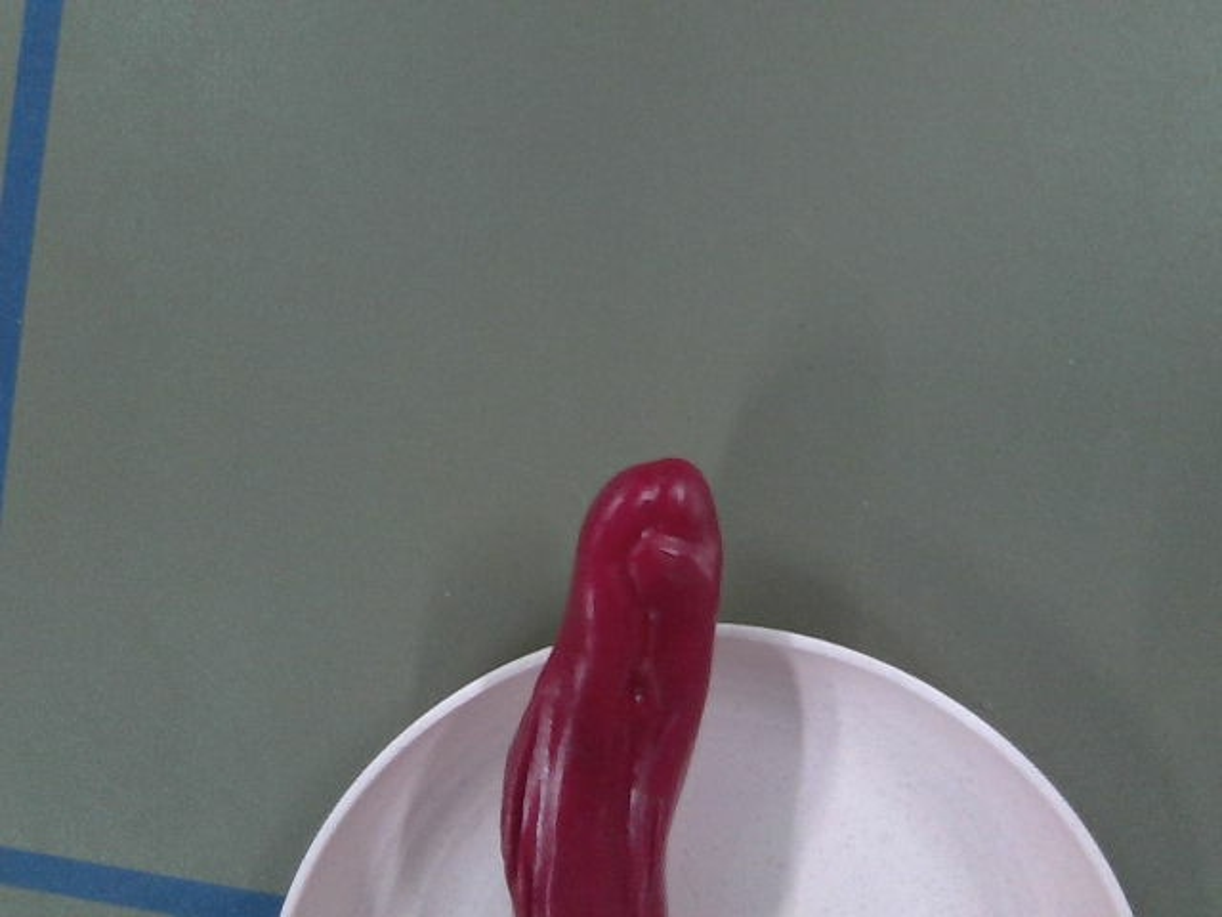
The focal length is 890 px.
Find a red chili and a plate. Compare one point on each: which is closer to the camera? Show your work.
Red chili: at (596, 768), depth ≈ 16.7 cm
Plate: at (846, 791), depth ≈ 20.9 cm
Depths: 16.7 < 20.9
Answer: red chili
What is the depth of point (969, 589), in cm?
21.5
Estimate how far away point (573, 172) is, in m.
0.219
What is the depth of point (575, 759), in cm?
16.7
